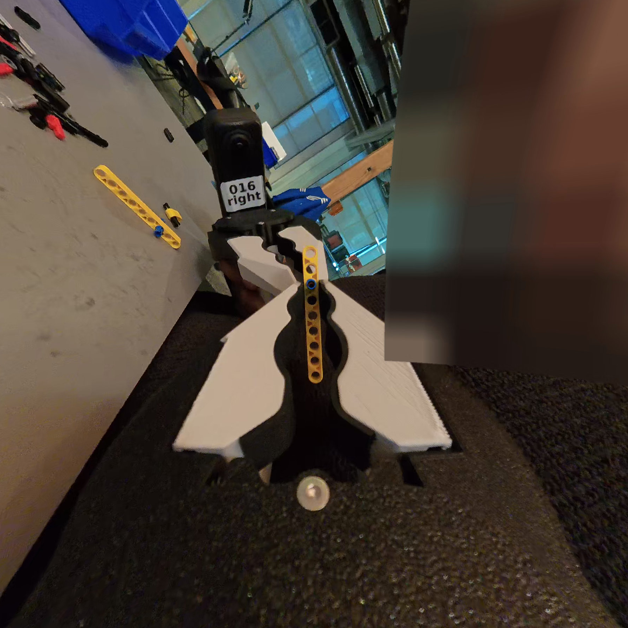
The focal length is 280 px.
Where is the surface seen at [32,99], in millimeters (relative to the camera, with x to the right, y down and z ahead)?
(-169, -128, 169)

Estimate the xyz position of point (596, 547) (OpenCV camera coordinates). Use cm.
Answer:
(10.5, 8.7, 10.4)

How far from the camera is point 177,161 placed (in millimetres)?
371

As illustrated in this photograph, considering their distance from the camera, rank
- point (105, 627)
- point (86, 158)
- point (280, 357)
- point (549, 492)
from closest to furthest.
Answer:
point (105, 627) < point (280, 357) < point (549, 492) < point (86, 158)

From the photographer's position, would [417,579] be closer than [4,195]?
Yes

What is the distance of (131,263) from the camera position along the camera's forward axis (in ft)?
0.58

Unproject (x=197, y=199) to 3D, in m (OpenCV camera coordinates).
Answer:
(-0.149, -0.145, 0.358)

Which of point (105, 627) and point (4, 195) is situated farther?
point (4, 195)

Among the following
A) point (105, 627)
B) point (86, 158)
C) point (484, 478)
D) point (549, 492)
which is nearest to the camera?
point (105, 627)

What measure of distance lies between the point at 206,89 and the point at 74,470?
1.70m

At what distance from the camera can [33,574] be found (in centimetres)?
7.8

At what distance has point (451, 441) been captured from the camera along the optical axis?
65 mm

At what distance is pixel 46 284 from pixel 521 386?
0.24m

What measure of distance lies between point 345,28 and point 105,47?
5438 millimetres

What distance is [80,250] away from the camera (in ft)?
0.48

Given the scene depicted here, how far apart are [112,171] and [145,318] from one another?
0.13 meters

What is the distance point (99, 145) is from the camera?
21.7 cm

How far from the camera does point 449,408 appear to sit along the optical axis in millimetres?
72

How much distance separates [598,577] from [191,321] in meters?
0.23

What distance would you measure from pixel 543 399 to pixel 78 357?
0.737 feet

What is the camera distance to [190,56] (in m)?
1.29

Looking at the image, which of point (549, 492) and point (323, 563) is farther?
point (549, 492)

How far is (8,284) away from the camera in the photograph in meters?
0.11
